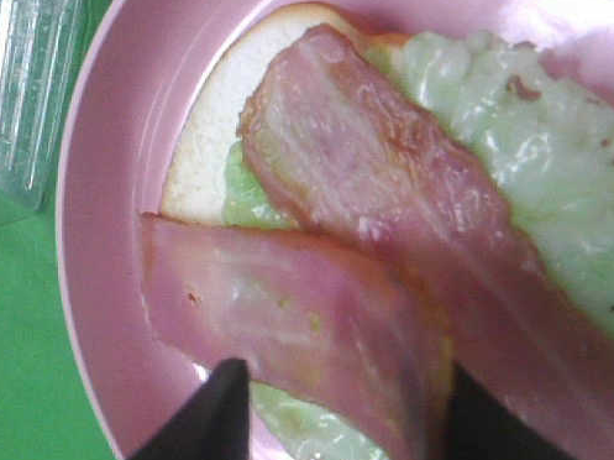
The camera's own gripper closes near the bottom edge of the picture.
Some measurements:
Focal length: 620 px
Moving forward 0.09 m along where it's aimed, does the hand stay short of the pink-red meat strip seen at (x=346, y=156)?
No

